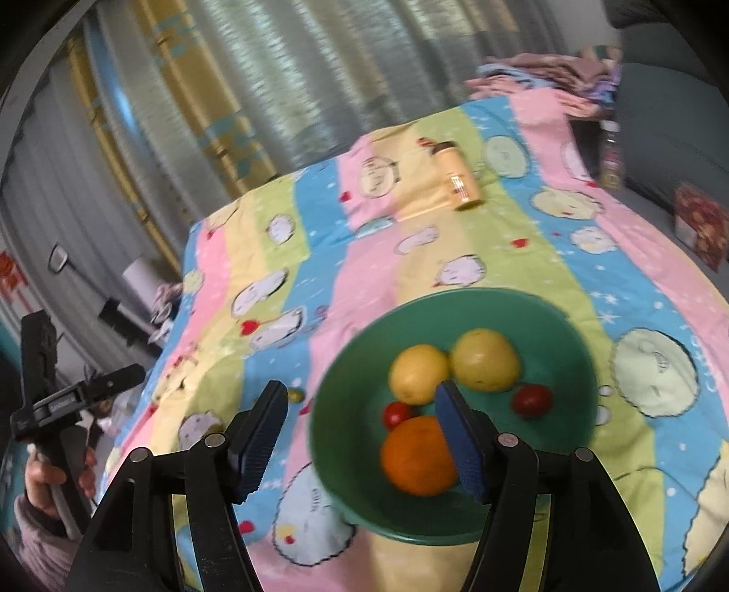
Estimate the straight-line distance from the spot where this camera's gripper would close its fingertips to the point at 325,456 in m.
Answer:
0.089

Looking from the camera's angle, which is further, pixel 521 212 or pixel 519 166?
pixel 519 166

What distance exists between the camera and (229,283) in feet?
2.380

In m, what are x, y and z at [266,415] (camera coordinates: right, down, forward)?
(-0.033, 0.036, 0.090)

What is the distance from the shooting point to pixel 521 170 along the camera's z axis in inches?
19.82

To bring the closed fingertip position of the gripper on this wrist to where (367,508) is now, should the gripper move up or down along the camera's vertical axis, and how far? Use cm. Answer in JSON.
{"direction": "down", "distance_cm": 10.0}

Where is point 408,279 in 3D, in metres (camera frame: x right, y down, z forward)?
(0.068, -0.047, 0.404)

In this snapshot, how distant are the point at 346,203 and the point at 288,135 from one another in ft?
1.825

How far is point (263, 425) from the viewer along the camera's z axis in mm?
85

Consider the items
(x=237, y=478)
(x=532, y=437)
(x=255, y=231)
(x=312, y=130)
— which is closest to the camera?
(x=237, y=478)

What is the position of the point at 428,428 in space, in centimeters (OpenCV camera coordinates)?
(4.7, 8.3, 18.5)

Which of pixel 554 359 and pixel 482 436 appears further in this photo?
pixel 554 359

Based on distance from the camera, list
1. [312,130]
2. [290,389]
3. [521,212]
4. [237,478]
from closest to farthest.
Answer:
[237,478] < [290,389] < [521,212] < [312,130]

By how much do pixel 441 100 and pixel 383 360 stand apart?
1039 millimetres

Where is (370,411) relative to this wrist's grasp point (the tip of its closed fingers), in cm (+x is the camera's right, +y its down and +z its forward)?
(0.7, 5.8, 12.6)

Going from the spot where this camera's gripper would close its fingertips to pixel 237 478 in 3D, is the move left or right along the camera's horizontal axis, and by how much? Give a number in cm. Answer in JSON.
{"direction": "left", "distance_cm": 3.5}

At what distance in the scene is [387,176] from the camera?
0.572 m

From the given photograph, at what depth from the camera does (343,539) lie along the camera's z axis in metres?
0.158

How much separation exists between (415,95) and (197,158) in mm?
934

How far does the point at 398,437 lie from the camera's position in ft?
0.619

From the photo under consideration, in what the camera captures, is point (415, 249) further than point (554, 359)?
Yes

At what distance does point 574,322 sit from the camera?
23.9cm

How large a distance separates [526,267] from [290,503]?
39.3cm

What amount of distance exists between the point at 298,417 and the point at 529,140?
2.299 ft

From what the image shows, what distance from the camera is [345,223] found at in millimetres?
641

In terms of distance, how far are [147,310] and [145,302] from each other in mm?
326

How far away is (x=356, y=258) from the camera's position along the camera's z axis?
510 millimetres
